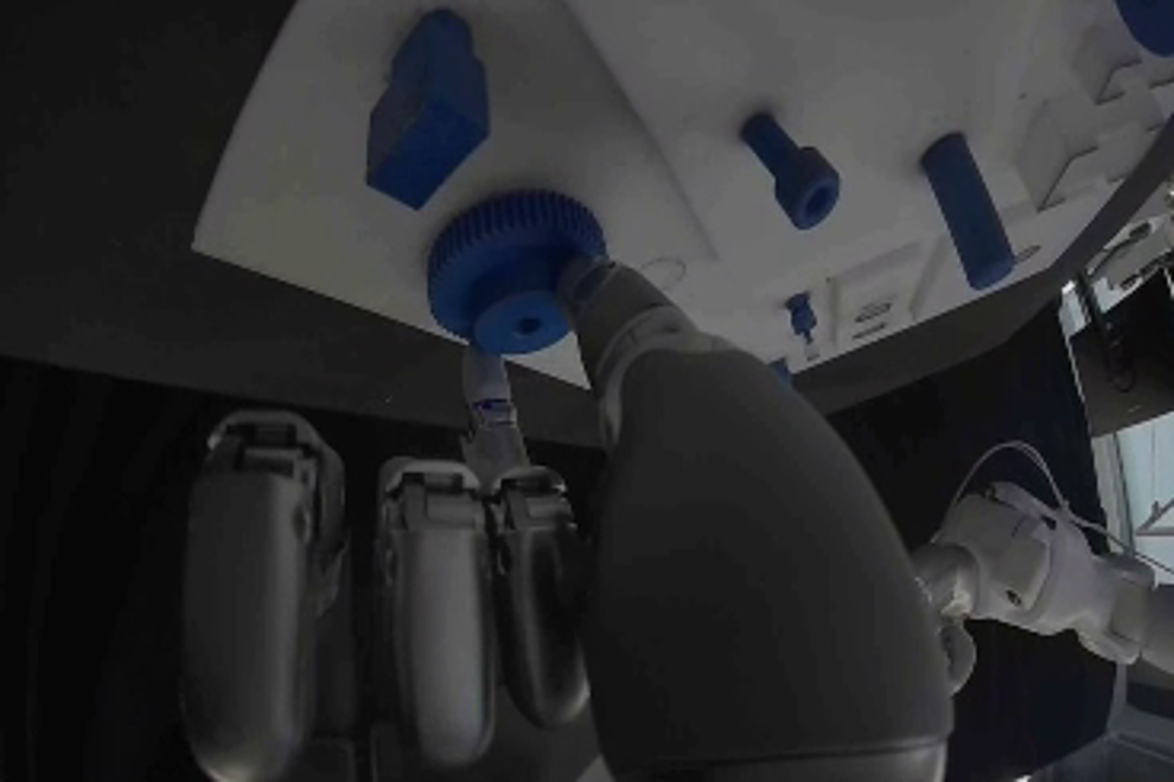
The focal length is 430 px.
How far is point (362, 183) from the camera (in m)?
0.096
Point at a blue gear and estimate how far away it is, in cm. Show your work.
Location: (496, 269)
Endpoints: (440, 233), (552, 287)
Apparent size = √((552 - 440)² + (287 - 233)²) = 124 px
Physical size ≈ 3.6 cm
Depth = focal length × physical size / apparent size = 430 × 3.6 / 124 = 12.5 cm
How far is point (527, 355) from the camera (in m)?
0.214
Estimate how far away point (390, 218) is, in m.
0.111
